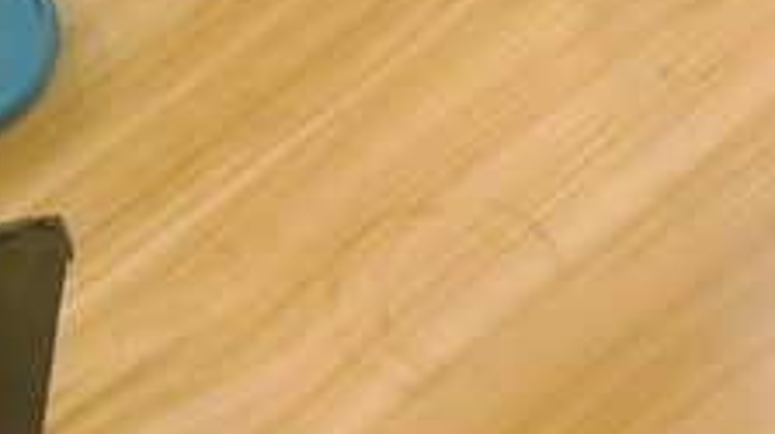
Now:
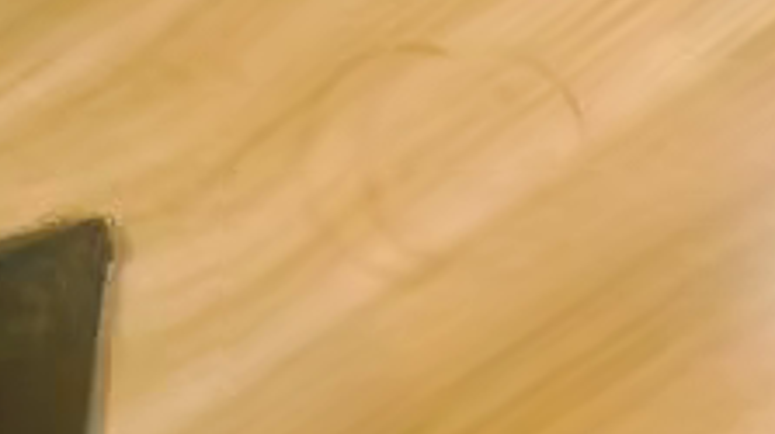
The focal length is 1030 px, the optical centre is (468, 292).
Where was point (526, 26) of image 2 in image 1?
[502, 182]
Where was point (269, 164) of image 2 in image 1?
[308, 309]
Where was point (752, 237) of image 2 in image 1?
[699, 331]
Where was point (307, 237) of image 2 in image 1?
[342, 364]
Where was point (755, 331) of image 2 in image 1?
[710, 407]
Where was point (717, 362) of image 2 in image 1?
out of view
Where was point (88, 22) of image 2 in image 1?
[162, 212]
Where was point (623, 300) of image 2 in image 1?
[600, 391]
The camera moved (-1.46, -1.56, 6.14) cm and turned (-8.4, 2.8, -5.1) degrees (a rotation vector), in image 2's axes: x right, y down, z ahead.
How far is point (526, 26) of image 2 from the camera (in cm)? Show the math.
Match in image 1: (502, 182)
Lens distortion: small
Without the rotation = (502, 182) rotated by (8.4, -2.8, 5.1) degrees = (469, 27)
Shift in x = 469 - 526 = -57 px
Pixels from centre = 469 - 468 = 1 px
Depth = (focal length · move right - pixels from centre · move ahead) / shift = (1030 · (-1.46) - 1 · 6.14) / (-57) = (-1503.8 - 6.14) / (-57) = -1509.94 / (-57) = 26.5 cm
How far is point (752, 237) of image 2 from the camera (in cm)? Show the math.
Match in image 1: (699, 331)
Lens distortion: small
Without the rotation = (699, 331) rotated by (8.4, -2.8, 5.1) degrees = (650, 198)
Shift in x = 650 - 752 = -102 px
Pixels from centre = 650 - 468 = 182 px
Depth = (focal length · move right - pixels from centre · move ahead) / shift = (1030 · (-1.46) - 182 · 6.14) / (-102) = (-1503.8 - 1117.48) / (-102) = -2621.28 / (-102) = 25.7 cm
